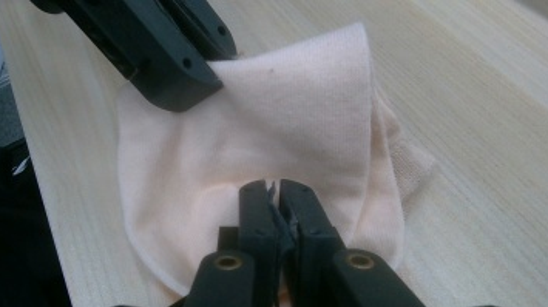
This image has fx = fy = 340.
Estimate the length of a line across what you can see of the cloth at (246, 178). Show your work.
Physical size ≈ 10.5 cm
Edge pixels: (125, 211), (402, 138)
Size in pixels = √((402 - 125)² + (211 - 138)²) = 286 px
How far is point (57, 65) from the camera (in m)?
0.173
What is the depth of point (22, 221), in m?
0.217
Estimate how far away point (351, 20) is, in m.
0.159
